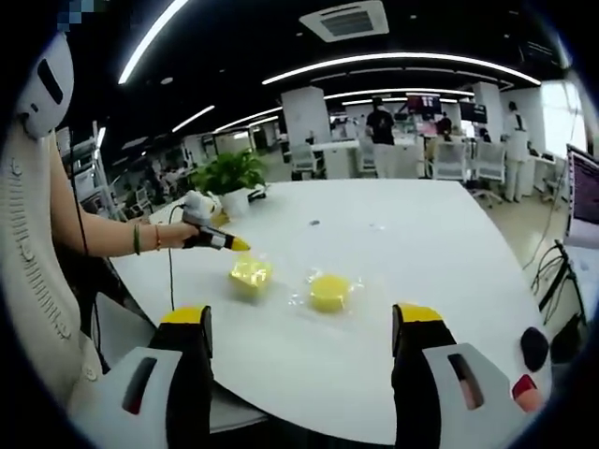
Looking at this photo, what's the depth of the square block located at <250, 272>? (Unit: m) Reply in plain English. The depth of the square block located at <250, 272> is 0.458 m.
closer one? the point at <378, 157> / the round block located at <328, 290>
Reply in plain English. Between the round block located at <328, 290> and the point at <378, 157>, the nearer to the camera turns out to be the round block located at <328, 290>.
I want to know how far the square block located at <250, 272> is from the round block located at <328, 290>. (Unit: m) Reply in plain English. Between the square block located at <250, 272> and the round block located at <328, 290>, the distance is 0.199 m.
